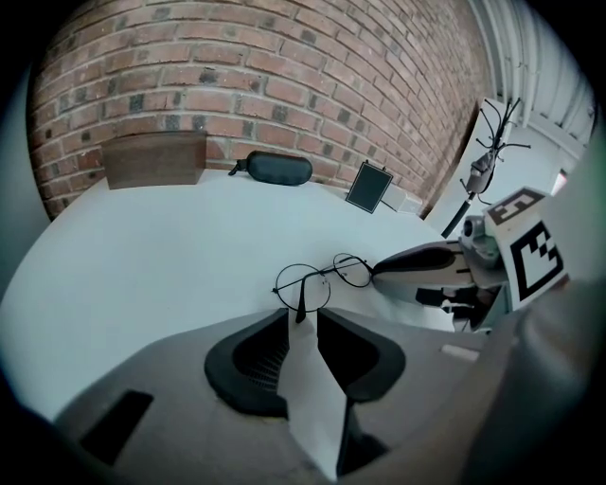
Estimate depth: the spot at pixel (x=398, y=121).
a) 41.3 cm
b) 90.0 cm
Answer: a
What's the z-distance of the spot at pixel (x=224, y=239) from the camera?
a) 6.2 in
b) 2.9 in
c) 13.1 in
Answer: a
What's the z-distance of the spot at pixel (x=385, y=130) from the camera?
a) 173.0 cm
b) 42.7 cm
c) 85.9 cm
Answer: b
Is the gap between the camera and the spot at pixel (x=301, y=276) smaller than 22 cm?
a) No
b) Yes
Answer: b
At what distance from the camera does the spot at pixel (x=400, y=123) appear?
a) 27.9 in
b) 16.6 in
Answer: b
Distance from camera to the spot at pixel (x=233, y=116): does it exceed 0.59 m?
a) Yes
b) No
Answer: b
